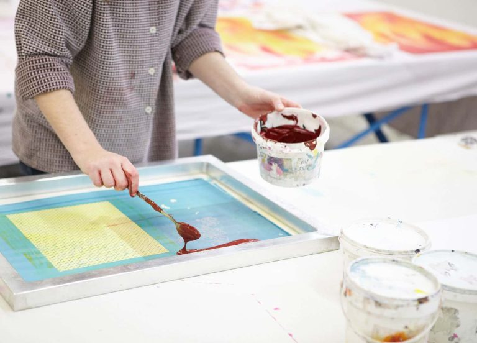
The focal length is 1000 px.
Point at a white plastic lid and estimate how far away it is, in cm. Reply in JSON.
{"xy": [392, 278], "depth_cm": 135.2}
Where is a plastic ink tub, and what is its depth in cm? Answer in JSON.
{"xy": [382, 239], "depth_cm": 155.1}
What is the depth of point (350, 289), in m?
1.32
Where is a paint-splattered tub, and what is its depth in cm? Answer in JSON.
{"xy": [389, 301], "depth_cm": 128.7}
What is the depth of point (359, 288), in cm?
130.9
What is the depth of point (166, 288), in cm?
153.9
